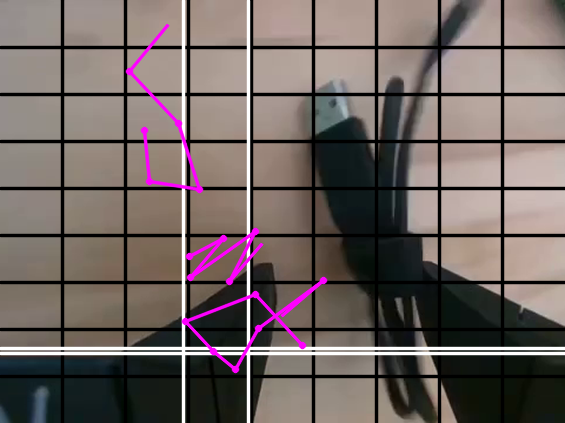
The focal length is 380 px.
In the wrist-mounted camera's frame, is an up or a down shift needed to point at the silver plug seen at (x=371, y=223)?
Nudge it up.
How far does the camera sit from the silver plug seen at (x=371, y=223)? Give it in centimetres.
The camera is 10.5 centimeters from the silver plug seen at (x=371, y=223).
